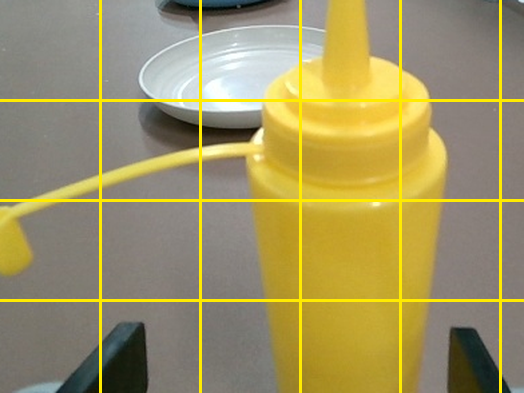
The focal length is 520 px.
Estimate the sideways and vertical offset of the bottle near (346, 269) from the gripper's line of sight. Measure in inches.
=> right: 0.5 and up: 1.5
